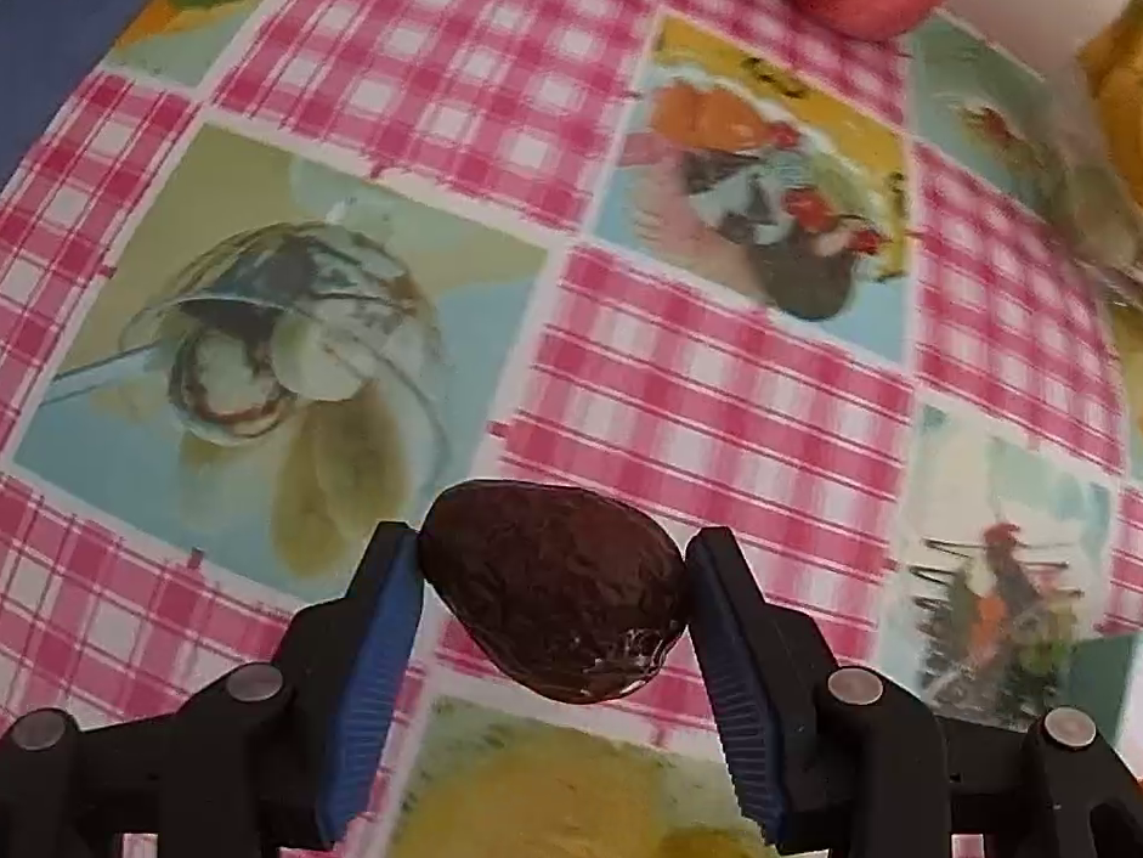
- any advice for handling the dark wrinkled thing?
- grip gently, avoid squashing it
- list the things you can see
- dark avocado-like item, gripper jaws, patterned tablecloth, partial red item, partial yellow item
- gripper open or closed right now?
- It's partly open, with the jaws apart on either side of a dark object.
